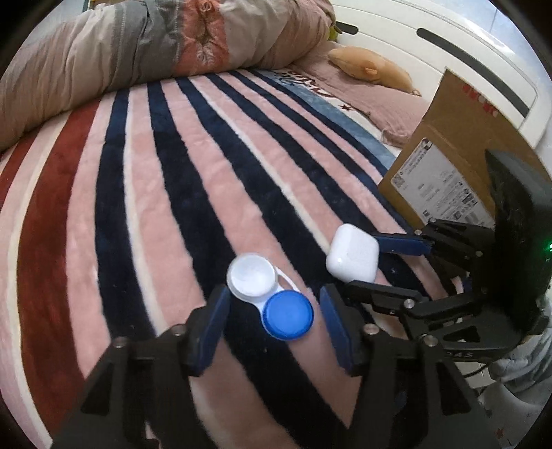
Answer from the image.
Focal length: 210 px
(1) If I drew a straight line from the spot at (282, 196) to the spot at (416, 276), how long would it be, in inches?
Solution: 6.0
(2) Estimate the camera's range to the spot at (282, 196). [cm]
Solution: 19.0
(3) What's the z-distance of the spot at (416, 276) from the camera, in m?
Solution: 0.172
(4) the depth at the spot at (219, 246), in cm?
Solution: 14.6
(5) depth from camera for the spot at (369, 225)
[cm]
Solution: 19.9
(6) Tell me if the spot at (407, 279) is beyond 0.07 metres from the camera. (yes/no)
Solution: yes
